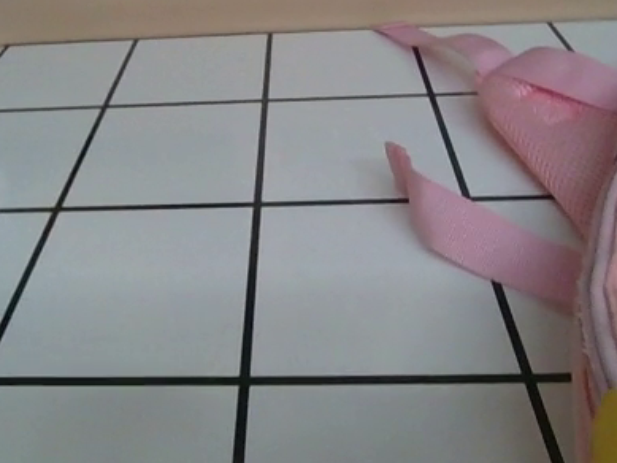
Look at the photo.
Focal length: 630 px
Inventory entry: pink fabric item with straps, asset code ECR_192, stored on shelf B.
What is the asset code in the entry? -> The asset code is ECR_192.
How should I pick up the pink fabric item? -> Grip a strap and lift gently.
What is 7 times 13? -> It's 91.
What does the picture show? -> A pink fabric item with loose straps, possibly a bag, lies at the right on white tiles with dark grout lines.
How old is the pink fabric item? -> I can't tell its age from the photo.
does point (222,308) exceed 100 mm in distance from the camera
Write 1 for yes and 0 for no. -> 1
